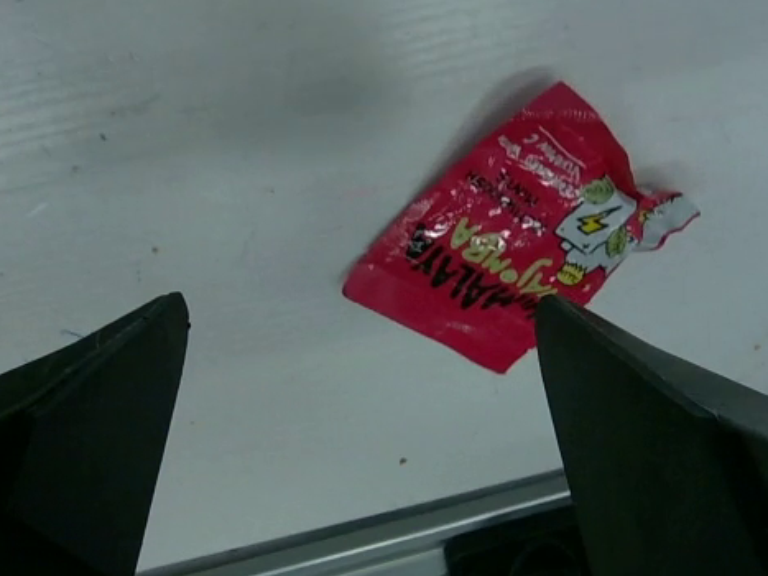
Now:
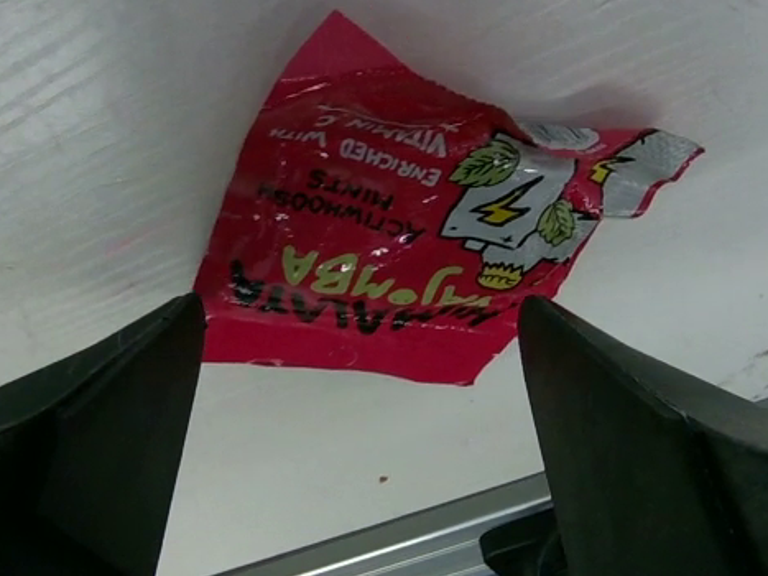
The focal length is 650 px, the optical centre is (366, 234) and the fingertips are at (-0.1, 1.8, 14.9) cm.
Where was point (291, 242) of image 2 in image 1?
[467, 215]
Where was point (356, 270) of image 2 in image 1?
[493, 247]
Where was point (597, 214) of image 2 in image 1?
[637, 242]
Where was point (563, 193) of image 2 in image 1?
[627, 221]
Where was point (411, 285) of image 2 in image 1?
[518, 267]
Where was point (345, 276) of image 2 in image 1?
[485, 249]
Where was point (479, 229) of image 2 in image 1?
[574, 234]
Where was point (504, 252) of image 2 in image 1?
[580, 255]
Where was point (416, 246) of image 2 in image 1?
[535, 237]
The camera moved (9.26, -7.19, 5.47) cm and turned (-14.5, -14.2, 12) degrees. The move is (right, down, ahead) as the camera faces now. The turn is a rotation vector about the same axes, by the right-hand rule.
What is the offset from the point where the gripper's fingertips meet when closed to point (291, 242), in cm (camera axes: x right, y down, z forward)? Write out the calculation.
In image 1: (467, 215)
Lens distortion: small
Corrected for the turn = (467, 215) rotated by (14.5, 14.2, -12) degrees = (625, -4)
Shift in x = 625 − 291 = 334 px
Pixels from centre = 625 − 366 = 259 px
Depth = (focal length × move right − pixels from centre × move ahead) ÷ shift = (650 × 9.26 − 259 × 5.47) ÷ 334 = (6019 − 1416.73) ÷ 334 = 4602.27 ÷ 334 = 13.8 cm
Right of the camera = (x − centre x) × depth ÷ focal length = (291 − 366) × 13.8 ÷ 650 = -1.6 cm
Down from the camera = (y − centre y) × depth ÷ focal length = (242 − 234) × 13.8 ÷ 650 = 0.2 cm
From the fingertips = (right, down, depth) − fingertips = (-1.6, 0.2, 13.8) − (-0.1, 1.8, 14.9) = (-1.5, -1.6, -1.1) cm
Would the fingertips close on that exact spot? no
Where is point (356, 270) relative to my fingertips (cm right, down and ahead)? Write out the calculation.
In image 1: (493, 247)
Lens distortion: small
Corrected for the turn = (493, 247) rotated by (14.5, 14.2, -12) degrees = (661, 25)
Shift in x = 661 − 356 = 305 px
Pixels from centre = 661 − 366 = 295 px
Depth = (focal length × move right − pixels from centre × move ahead) ÷ shift = (650 × 9.26 − 295 × 5.47) ÷ 305 = (6019 − 1613.65) ÷ 305 = 4405.35 ÷ 305 = 14.4 cm
Right of the camera = (x − centre x) × depth ÷ focal length = (356 − 366) × 14.4 ÷ 650 = -0.2 cm
Down from the camera = (y − centre y) × depth ÷ focal length = (270 − 234) × 14.4 ÷ 650 = 0.8 cm
From the fingertips = (right, down, depth) − fingertips = (-0.2, 0.8, 14.4) − (-0.1, 1.8, 14.9) = (-0.1, -1.0, -0.5) cm
Would the fingertips close on that exact spot? yes
